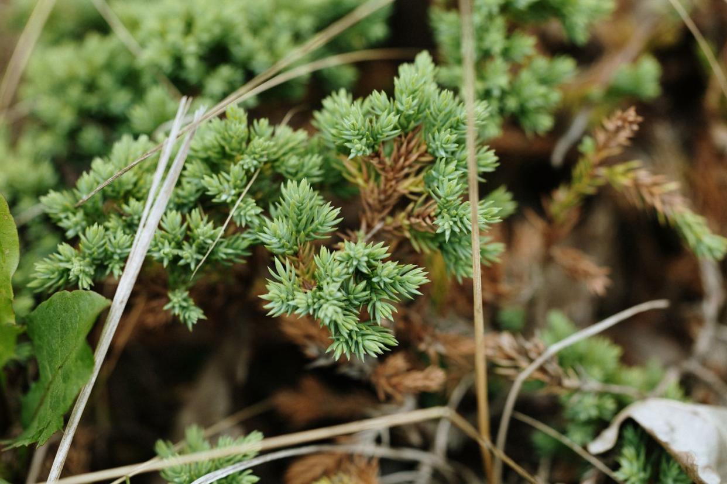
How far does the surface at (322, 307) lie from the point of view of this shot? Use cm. 18.8 cm, roughly.
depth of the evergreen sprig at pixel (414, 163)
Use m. I'd estimate 0.215 m.
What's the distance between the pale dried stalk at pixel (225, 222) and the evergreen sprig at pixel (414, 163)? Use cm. Roughly 5.6 cm.
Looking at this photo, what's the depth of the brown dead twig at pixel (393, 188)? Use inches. Looks like 8.3 in.
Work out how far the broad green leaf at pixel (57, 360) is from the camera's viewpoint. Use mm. I'd say 202 mm.
